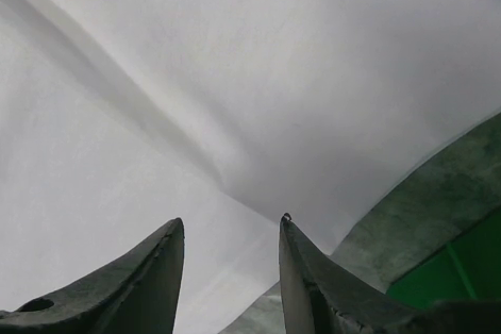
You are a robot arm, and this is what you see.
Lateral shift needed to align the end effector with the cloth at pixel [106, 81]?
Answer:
left: 5.0 centimetres
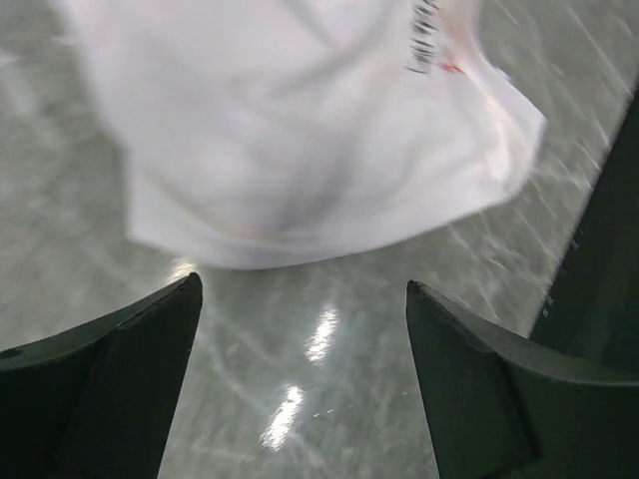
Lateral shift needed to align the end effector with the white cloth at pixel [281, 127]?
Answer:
left: 1.8 centimetres
